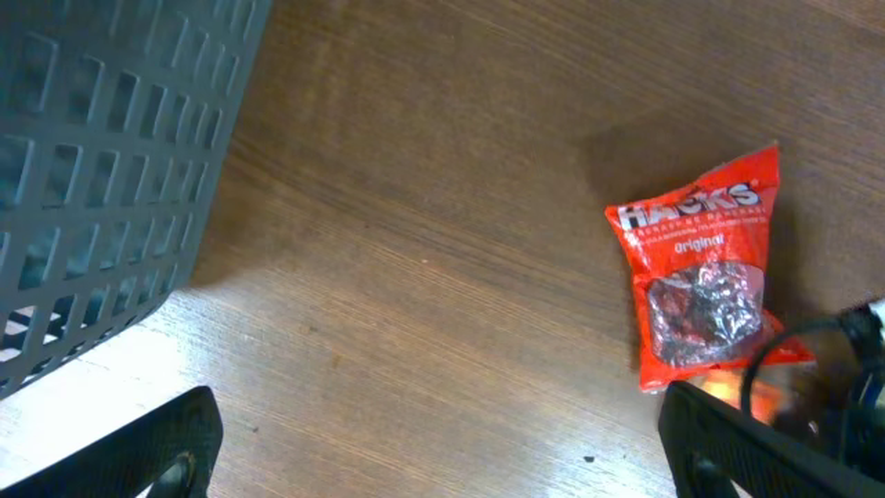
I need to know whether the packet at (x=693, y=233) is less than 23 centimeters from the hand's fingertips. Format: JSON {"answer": false}
